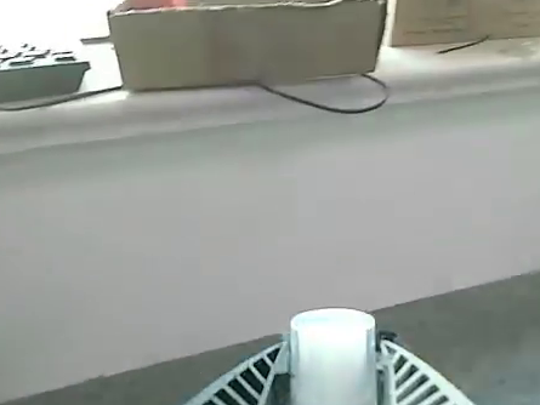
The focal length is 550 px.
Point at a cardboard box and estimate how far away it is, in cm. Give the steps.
Pixel: (169, 47)
Edge pixels: (111, 38), (381, 38)
Span in the image = 381 - 111 = 270 px
Actual span ≈ 18.4 cm
Distance from the camera = focal length × actual span / span in the image = 550 × 18.4 / 270 = 37.5 cm
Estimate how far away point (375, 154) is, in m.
0.508
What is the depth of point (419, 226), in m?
0.574
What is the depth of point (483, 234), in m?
0.611
